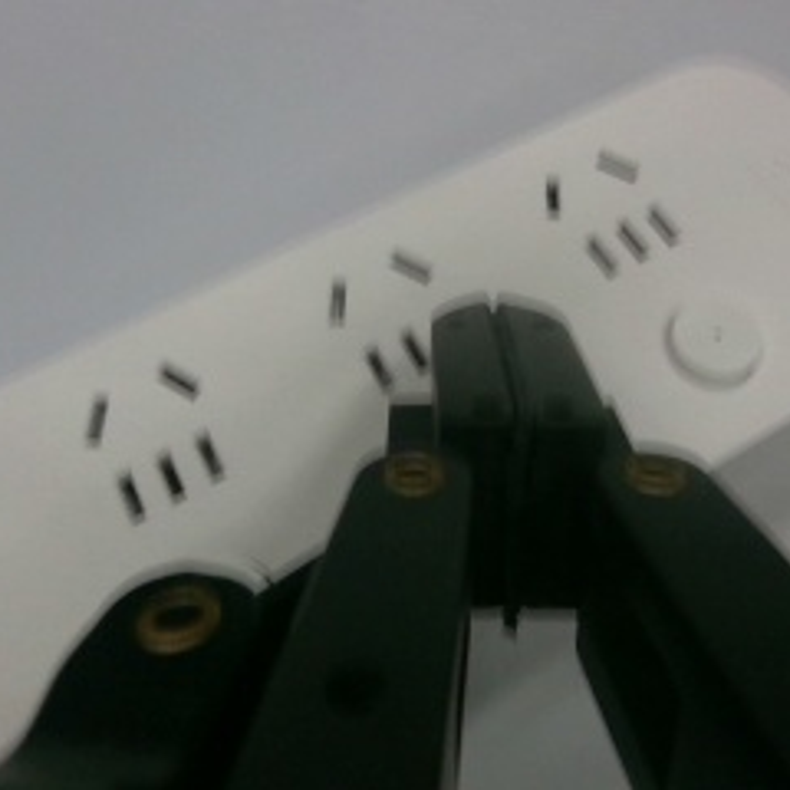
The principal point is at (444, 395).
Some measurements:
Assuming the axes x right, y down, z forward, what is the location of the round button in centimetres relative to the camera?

4.3, -0.8, 11.5

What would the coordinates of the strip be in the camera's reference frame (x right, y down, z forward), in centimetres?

-3.3, -0.3, 11.5

